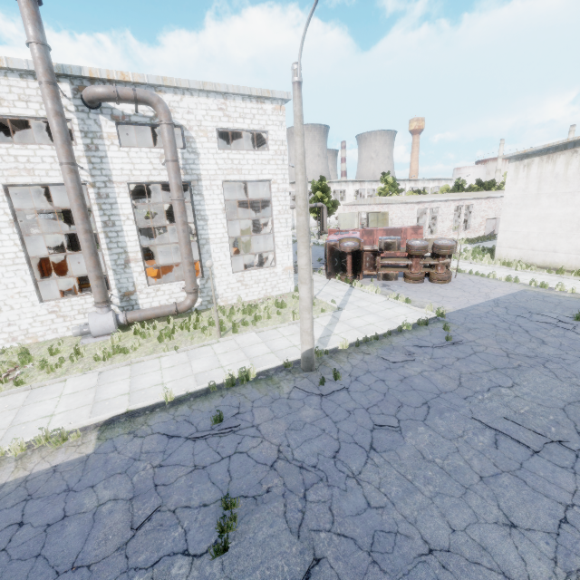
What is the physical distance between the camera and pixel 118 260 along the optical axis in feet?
46.6

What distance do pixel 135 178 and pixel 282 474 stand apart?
1392cm

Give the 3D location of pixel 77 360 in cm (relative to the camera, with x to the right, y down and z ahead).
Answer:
(-846, 280, 1155)

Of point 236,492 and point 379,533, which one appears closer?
point 379,533

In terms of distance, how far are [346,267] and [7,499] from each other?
18482 millimetres

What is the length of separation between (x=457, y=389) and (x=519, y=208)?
2016 centimetres

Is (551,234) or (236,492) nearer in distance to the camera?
(236,492)

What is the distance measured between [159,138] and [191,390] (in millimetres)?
22917

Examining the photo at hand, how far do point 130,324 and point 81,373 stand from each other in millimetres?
4851

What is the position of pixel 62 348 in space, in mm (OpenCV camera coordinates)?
(-9950, 2562, 12711)

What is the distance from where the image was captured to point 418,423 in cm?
739

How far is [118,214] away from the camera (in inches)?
543

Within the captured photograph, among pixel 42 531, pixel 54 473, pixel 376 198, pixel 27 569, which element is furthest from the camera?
pixel 376 198

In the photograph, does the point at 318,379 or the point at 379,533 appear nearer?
the point at 379,533

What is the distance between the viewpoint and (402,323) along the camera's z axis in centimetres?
1264

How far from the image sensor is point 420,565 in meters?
4.54

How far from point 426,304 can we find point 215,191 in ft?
42.0

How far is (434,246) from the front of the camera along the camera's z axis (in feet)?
60.2

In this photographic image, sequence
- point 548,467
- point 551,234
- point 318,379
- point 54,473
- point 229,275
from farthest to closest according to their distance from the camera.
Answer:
point 551,234 > point 229,275 > point 318,379 > point 54,473 > point 548,467

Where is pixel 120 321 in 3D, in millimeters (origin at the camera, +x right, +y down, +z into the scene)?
(-8014, 1482, 13750)

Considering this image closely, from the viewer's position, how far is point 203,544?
500cm

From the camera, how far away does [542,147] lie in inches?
768

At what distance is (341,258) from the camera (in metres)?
20.5
